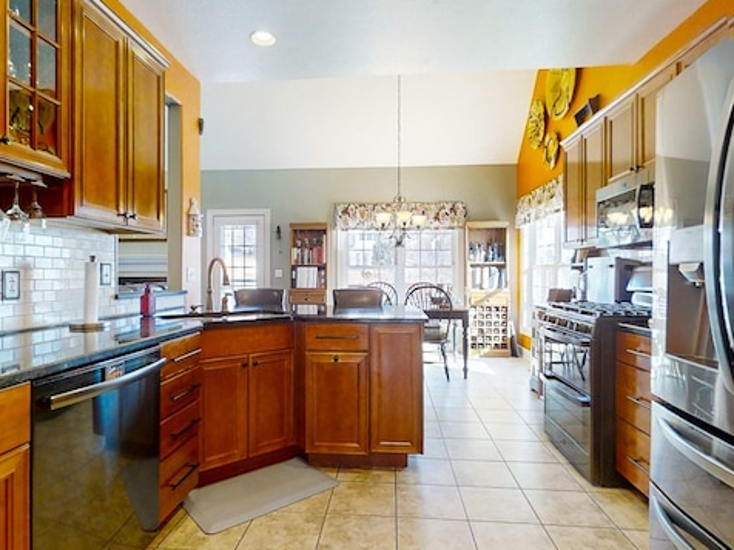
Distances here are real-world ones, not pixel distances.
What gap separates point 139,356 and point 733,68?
2024 millimetres

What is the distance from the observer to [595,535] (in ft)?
6.32

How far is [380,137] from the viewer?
603 centimetres

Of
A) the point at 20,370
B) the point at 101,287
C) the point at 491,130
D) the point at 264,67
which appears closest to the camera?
the point at 20,370

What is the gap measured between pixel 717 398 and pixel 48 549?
1.87m

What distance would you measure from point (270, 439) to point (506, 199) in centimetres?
506

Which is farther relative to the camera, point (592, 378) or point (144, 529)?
point (592, 378)

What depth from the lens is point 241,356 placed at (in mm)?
2323

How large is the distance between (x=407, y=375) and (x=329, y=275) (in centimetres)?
401

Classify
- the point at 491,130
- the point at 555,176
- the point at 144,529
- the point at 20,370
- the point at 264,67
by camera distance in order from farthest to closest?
the point at 491,130
the point at 555,176
the point at 264,67
the point at 144,529
the point at 20,370

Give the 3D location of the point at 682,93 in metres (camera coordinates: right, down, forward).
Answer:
(0.95, -0.55, 1.33)

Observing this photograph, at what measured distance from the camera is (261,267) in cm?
646

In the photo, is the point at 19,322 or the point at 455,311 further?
the point at 455,311

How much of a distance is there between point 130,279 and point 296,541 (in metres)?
3.83

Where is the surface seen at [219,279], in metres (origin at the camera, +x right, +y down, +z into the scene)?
(-2.28, 0.07, 6.54)

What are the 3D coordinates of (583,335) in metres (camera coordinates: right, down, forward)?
(1.22, 0.34, 2.47)

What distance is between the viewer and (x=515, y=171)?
627cm

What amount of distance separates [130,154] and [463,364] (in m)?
4.21

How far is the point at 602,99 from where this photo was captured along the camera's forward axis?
141 inches

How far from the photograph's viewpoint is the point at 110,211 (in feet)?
6.53

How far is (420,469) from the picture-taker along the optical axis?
255cm

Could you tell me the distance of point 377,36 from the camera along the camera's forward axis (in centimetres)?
263

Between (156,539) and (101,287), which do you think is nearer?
(156,539)
